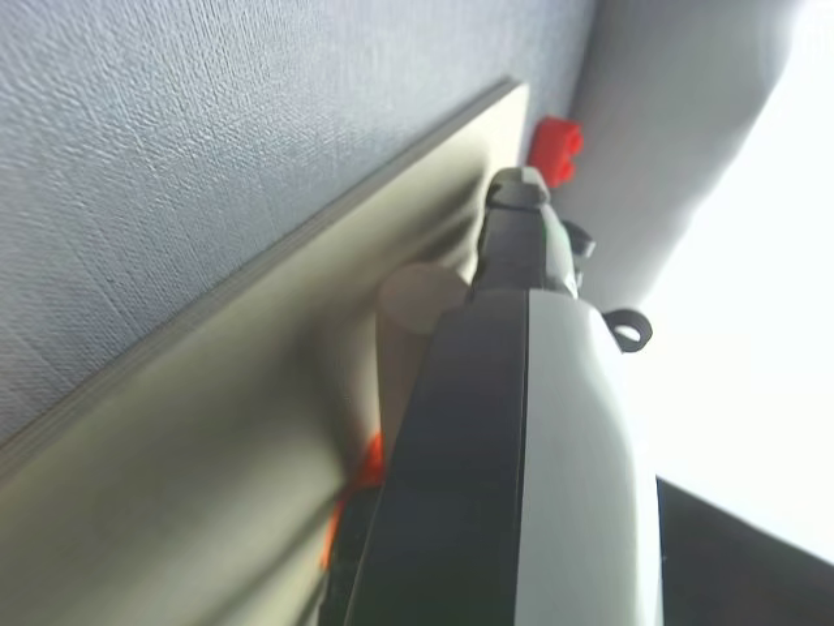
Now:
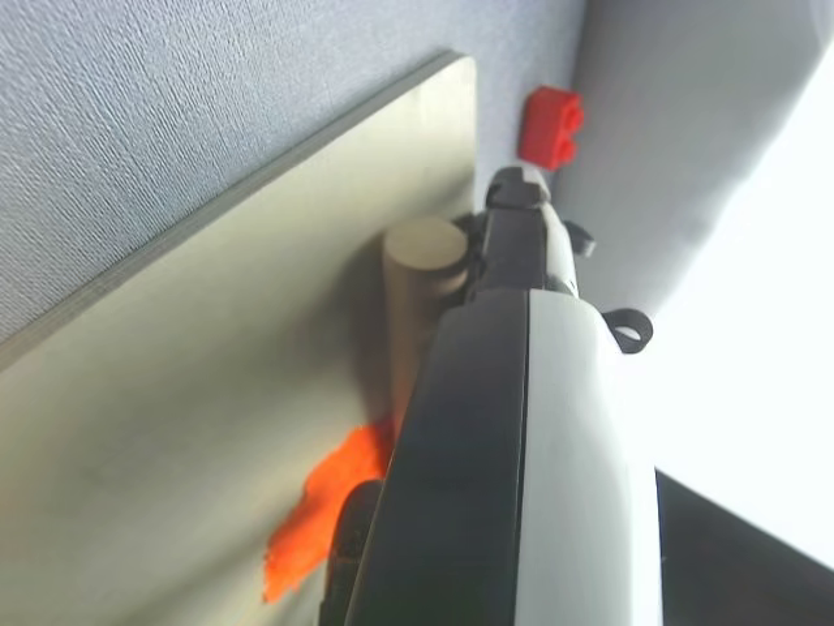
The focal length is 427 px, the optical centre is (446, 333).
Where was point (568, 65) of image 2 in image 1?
[568, 93]
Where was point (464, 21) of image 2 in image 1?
[519, 57]
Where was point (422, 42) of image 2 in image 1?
[495, 74]
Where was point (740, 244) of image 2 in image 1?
[700, 244]
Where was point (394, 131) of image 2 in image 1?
[473, 145]
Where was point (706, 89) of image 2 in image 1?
[680, 117]
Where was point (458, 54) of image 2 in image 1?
[515, 82]
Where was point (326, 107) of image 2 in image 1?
[437, 125]
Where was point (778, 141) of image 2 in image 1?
[733, 161]
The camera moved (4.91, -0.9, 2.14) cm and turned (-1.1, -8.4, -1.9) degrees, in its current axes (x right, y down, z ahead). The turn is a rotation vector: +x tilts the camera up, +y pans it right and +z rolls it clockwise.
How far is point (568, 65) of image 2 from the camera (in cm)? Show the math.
Match in image 1: (568, 93)
Lens distortion: small
Without the rotation = (568, 93) rotated by (1.1, 8.4, 1.9) degrees = (650, 73)
Disparity in x = 650 - 568 = 82 px
Pixels from centre = 650 - 446 = 204 px
Depth = (focal length × move right - pixels from centre × move ahead) / disparity = (427 × 4.91 - 204 × 2.14) / 82 = (2096.57 - 436.56) / 82 = 1660.01 / 82 = 20.2 cm
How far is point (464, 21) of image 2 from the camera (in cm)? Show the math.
Match in image 1: (519, 57)
Lens distortion: small
Without the rotation = (519, 57) rotated by (1.1, 8.4, 1.9) degrees = (597, 38)
Disparity in x = 597 - 464 = 133 px
Pixels from centre = 597 - 446 = 151 px
Depth = (focal length × move right - pixels from centre × move ahead) / disparity = (427 × 4.91 - 151 × 2.14) / 133 = (2096.57 - 323.14) / 133 = 1773.43 / 133 = 13.3 cm
